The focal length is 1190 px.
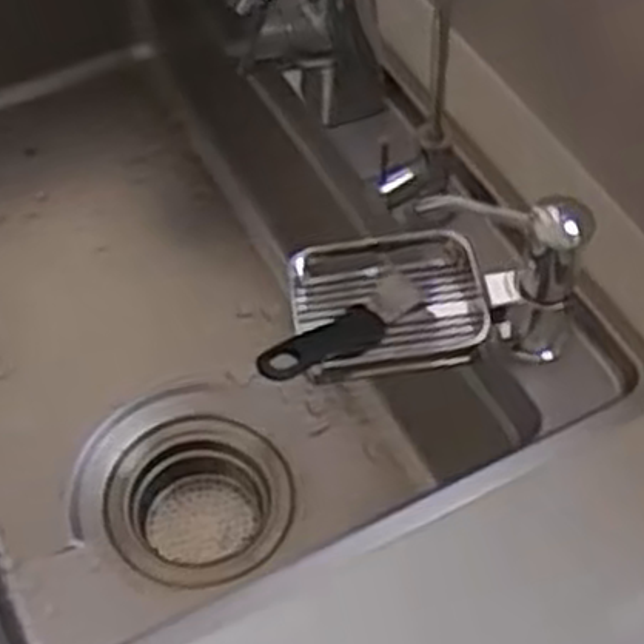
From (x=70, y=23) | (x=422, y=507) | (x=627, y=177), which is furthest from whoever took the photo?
(x=70, y=23)

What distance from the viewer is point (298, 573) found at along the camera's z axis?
64.5cm

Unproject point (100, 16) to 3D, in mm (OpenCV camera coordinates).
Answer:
(-206, -285, 1096)

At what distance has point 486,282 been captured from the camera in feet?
2.407

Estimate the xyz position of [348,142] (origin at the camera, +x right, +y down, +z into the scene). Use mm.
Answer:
(20, -136, 895)

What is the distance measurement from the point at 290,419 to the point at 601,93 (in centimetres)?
34.6

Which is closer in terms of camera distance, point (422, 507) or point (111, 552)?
point (422, 507)

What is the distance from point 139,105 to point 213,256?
17.9cm

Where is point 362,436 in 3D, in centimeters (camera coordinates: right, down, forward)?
(3.2, 9.0, 94.7)

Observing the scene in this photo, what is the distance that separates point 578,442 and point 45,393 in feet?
1.470

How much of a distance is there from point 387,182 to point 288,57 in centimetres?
12.2

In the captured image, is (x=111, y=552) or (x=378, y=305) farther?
(x=111, y=552)

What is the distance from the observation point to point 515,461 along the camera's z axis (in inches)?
27.81

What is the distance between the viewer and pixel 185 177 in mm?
1099

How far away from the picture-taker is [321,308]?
761mm

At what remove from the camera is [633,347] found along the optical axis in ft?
2.477

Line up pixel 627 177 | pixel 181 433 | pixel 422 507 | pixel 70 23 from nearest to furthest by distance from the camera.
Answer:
pixel 422 507, pixel 627 177, pixel 181 433, pixel 70 23

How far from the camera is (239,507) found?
3.263ft

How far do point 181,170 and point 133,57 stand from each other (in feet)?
0.408

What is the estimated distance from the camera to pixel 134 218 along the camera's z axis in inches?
42.23

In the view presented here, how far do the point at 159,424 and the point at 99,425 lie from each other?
48mm

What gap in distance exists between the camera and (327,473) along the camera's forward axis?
3.092 feet

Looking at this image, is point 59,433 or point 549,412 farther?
point 59,433
